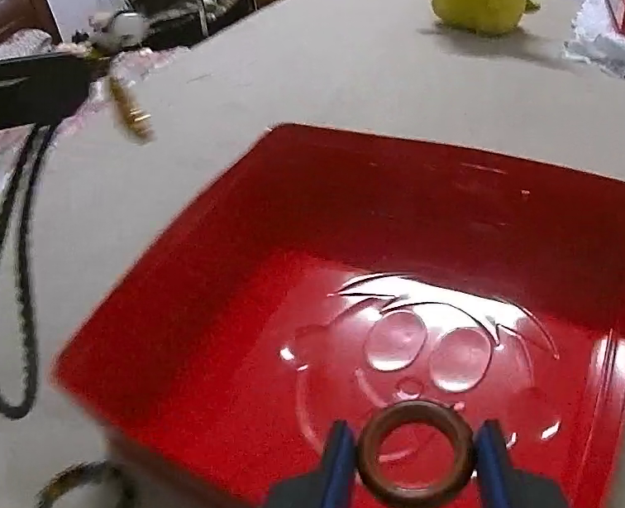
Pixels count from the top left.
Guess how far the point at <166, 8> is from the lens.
2391 millimetres
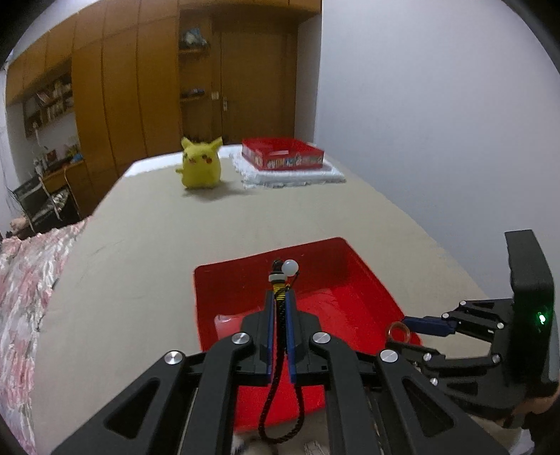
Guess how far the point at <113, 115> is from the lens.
1376 millimetres
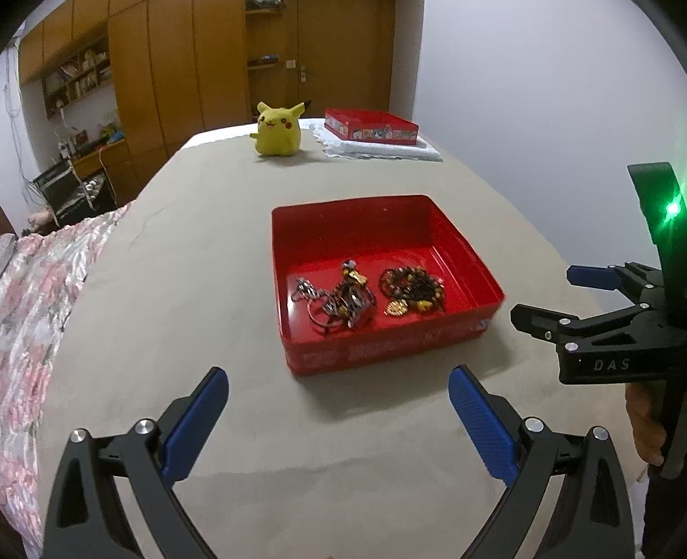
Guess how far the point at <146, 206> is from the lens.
526 millimetres
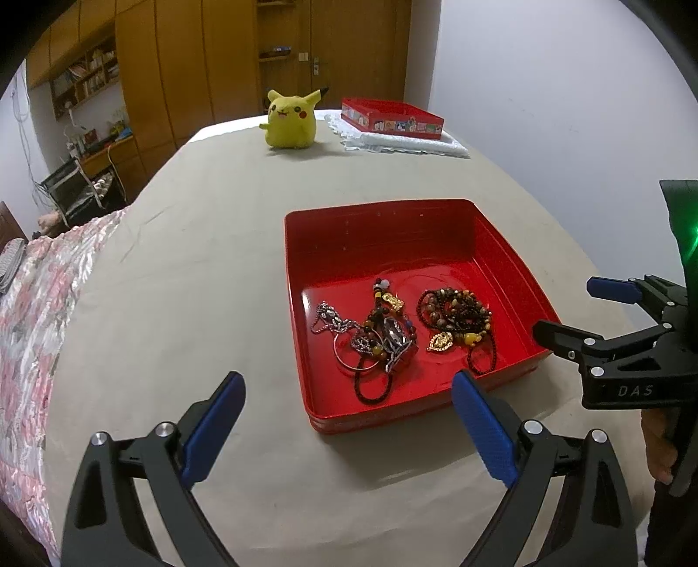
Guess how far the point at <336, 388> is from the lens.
237 millimetres
